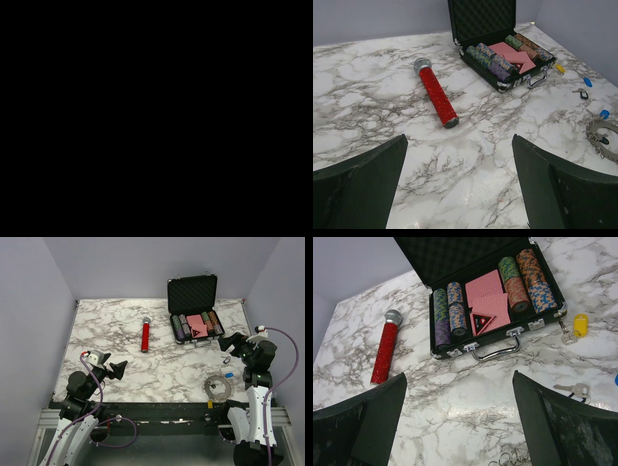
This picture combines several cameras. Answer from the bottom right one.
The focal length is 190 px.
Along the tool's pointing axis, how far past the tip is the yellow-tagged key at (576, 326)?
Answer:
0.176 m
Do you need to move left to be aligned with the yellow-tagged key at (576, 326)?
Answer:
no
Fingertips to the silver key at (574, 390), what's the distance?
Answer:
0.249 m
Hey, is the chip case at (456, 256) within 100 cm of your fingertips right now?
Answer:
yes
